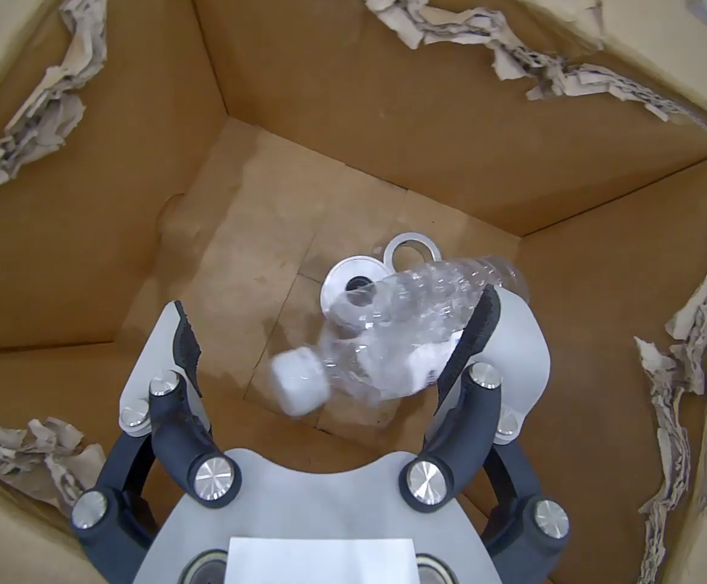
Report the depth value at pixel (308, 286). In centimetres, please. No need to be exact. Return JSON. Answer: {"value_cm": 24}
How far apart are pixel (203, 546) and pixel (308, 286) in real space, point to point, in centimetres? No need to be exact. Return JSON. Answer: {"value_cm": 19}
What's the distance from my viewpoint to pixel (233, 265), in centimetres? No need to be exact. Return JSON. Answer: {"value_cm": 23}
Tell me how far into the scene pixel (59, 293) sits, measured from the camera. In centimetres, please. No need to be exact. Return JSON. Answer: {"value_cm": 15}
